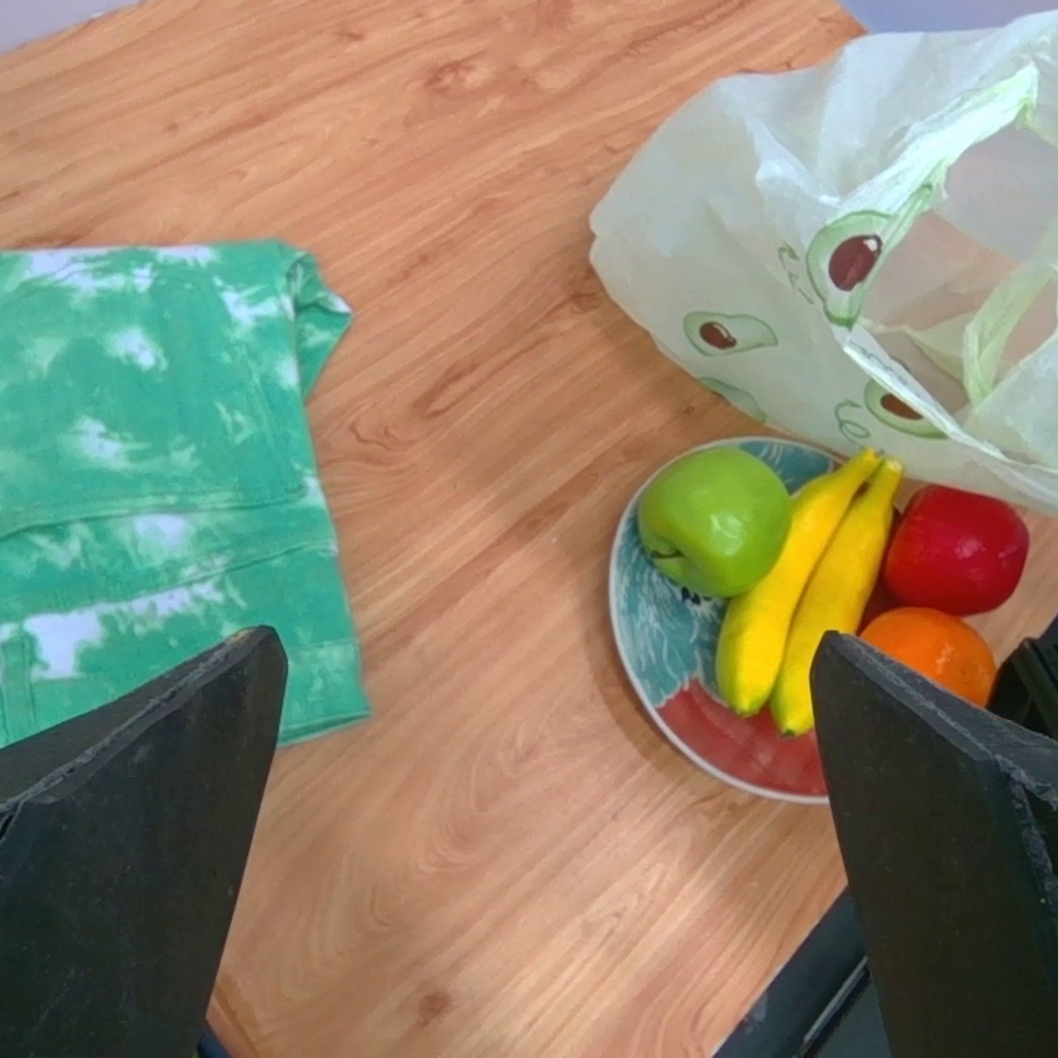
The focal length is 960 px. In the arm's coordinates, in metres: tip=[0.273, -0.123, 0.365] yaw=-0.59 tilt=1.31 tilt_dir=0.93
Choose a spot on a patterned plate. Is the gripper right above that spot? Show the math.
Patterned plate: pixel (664, 619)
Where the gripper would land: (389, 871)
Gap right in the picture ≈ 0.141 m
Gap up in the picture ≈ 0.138 m
Picture right, in the arm's axes = (cos(yaw), sin(yaw)) = (cos(-0.59), sin(-0.59)) = (0.831, -0.556)
Picture up, in the arm's axes = (-sin(yaw), cos(yaw)) = (0.556, 0.831)
Move = gap right · picture right + gap up · picture up = 0.141 · (0.831, -0.556) + 0.138 · (0.556, 0.831) = (0.194, 0.036) m
New position = tip + move = (0.273, -0.123) + (0.194, 0.036) = (0.467, -0.087) m
Length of the move = √(0.194² + 0.036²) = 0.197 m
Lined up (within 0.02 m)? 0.197 ≥ 0.02, so no
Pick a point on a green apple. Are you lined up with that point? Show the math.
Green apple: pixel (717, 504)
Where the gripper would land: (389, 871)
Gap right in the picture ≈ 0.148 m
Gap up in the picture ≈ 0.178 m
Picture right, in the arm's axes = (cos(yaw), sin(yaw)) = (cos(-0.59), sin(-0.59)) = (0.831, -0.556)
Picture up, in the arm's axes = (-sin(yaw), cos(yaw)) = (0.556, 0.831)
Move = gap right · picture right + gap up · picture up = 0.148 · (0.831, -0.556) + 0.178 · (0.556, 0.831) = (0.222, 0.066) m
New position = tip + move = (0.273, -0.123) + (0.222, 0.066) = (0.495, -0.057) m
Length of the move = √(0.222² + 0.066²) = 0.232 m
Lined up (within 0.02 m)? 0.232 ≥ 0.02, so no
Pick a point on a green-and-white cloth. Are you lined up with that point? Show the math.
Green-and-white cloth: pixel (25, 512)
Where the gripper would land: (389, 871)
Gap right in the picture ≈ -0.187 m
Gap up in the picture ≈ 0.150 m
Picture right, in the arm's axes = (cos(yaw), sin(yaw)) = (cos(-0.59), sin(-0.59)) = (0.831, -0.556)
Picture up, in the arm's axes = (-sin(yaw), cos(yaw)) = (0.556, 0.831)
Move = gap right · picture right + gap up · picture up = -0.187 · (0.831, -0.556) + 0.150 · (0.556, 0.831) = (-0.072, 0.229) m
New position = tip + move = (0.273, -0.123) + (-0.072, 0.229) = (0.201, 0.106) m
Length of the move = √((-0.072)² + 0.229²) = 0.240 m
Lined up (within 0.02 m)? 0.240 ≥ 0.02, so no
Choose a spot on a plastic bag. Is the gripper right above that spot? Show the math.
Plastic bag: pixel (808, 247)
Where the gripper would land: (389, 871)
Gap right in the picture ≈ 0.112 m
Gap up in the picture ≈ 0.188 m
Picture right, in the arm's axes = (cos(yaw), sin(yaw)) = (cos(-0.59), sin(-0.59)) = (0.831, -0.556)
Picture up, in the arm's axes = (-sin(yaw), cos(yaw)) = (0.556, 0.831)
Move = gap right · picture right + gap up · picture up = 0.112 · (0.831, -0.556) + 0.188 · (0.556, 0.831) = (0.198, 0.094) m
New position = tip + move = (0.273, -0.123) + (0.198, 0.094) = (0.471, -0.029) m
Length of the move = √(0.198² + 0.094²) = 0.219 m
Lined up (within 0.02 m)? 0.219 ≥ 0.02, so no
